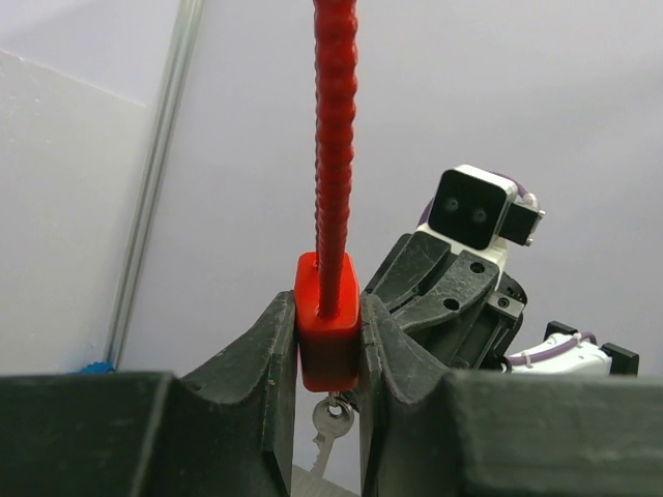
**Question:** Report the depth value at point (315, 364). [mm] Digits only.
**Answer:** 127

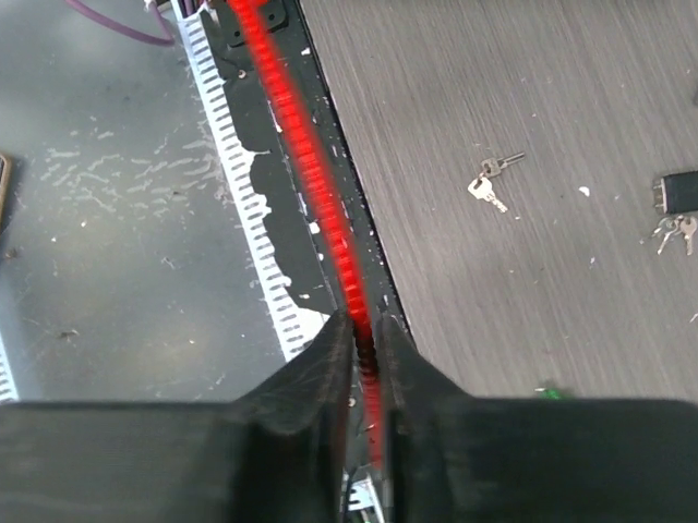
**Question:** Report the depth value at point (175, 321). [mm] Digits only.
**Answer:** 514

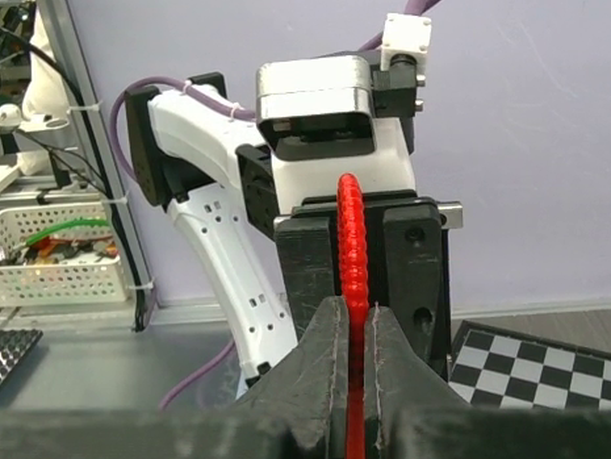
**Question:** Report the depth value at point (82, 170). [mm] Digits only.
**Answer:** 799

